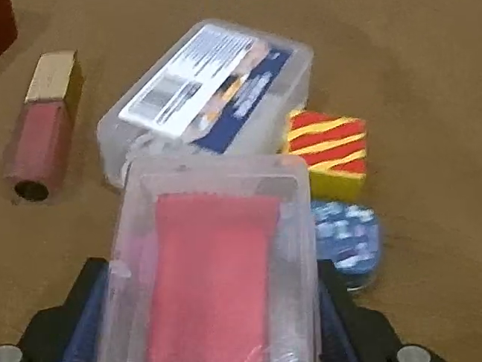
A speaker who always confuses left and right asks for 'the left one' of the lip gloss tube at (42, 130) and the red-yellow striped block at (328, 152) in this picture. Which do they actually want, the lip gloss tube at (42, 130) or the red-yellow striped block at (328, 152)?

the red-yellow striped block

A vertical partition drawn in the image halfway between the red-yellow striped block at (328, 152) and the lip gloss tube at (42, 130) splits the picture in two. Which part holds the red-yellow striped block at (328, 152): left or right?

right

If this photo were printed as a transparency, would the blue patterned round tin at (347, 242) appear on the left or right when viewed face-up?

right

